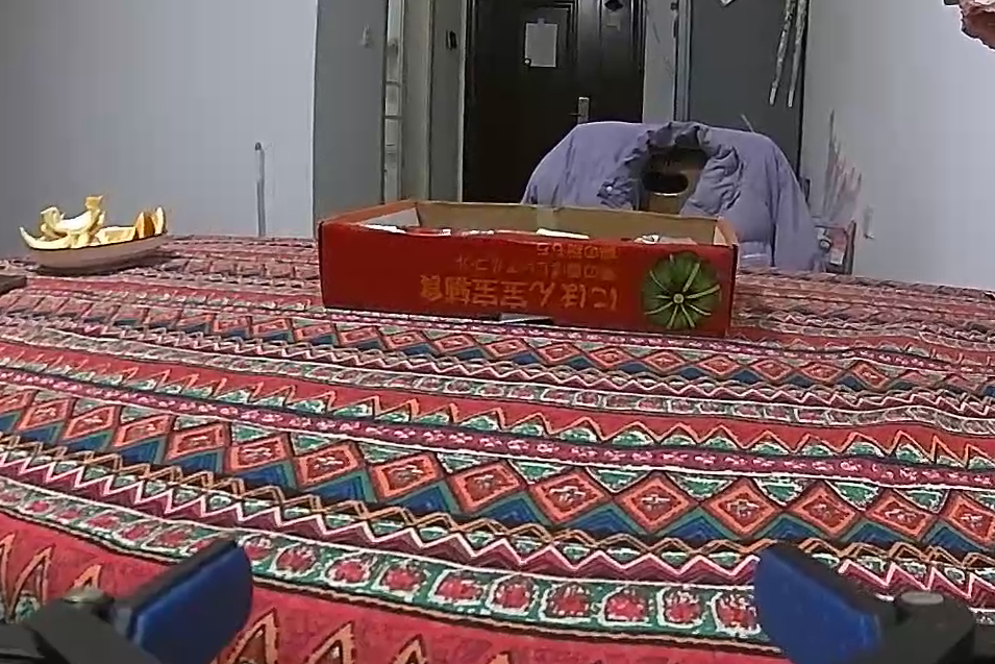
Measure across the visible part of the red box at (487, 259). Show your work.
Real size ≈ 32.3 cm
Edge pixels: (319, 246), (733, 279)
Size in the image = √((733 − 319)² + (279 − 246)²) = 415 px
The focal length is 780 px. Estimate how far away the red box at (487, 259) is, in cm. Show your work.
Distance from the camera = focal length × real size ÷ size in the image = 780 × 32.3 ÷ 415 = 60.7 cm
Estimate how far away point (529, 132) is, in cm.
497.8
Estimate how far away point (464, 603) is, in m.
0.231
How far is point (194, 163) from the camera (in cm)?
310.9
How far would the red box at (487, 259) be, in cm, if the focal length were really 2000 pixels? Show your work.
Distance from the camera = focal length × real size ÷ size in the image = 2000 × 32.3 ÷ 415 = 155.7 cm
